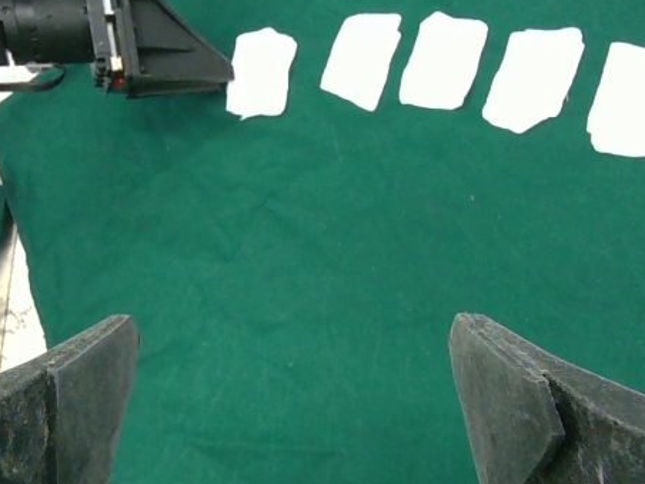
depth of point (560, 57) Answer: Roughly 37.6 cm from the viewpoint.
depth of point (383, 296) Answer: Roughly 37.6 cm from the viewpoint.
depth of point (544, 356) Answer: Roughly 10.8 cm from the viewpoint.
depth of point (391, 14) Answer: Roughly 43.4 cm from the viewpoint.
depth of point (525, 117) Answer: Roughly 37.2 cm from the viewpoint.
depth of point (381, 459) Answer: Roughly 34.7 cm from the viewpoint.
